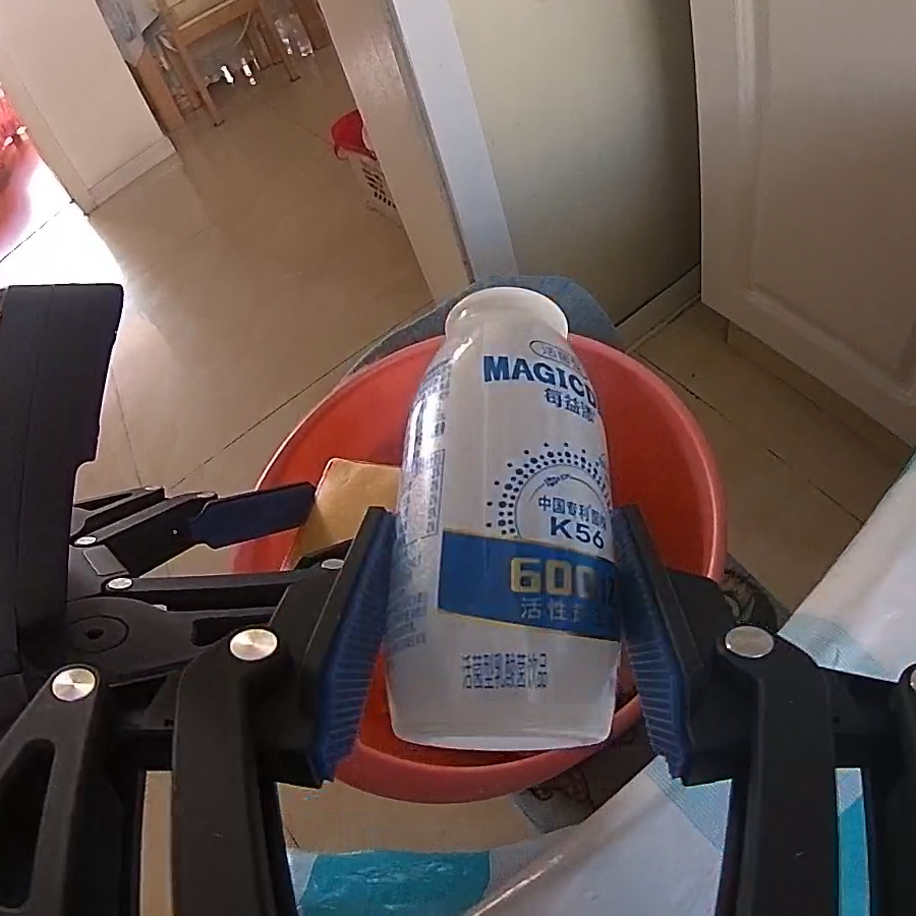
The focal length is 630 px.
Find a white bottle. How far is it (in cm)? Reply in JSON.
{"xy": [504, 623], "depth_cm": 9.3}
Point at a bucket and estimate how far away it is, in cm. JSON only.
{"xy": [662, 462], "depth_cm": 29.0}
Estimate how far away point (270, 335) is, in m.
1.195
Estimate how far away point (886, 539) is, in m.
0.138
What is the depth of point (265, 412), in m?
1.056
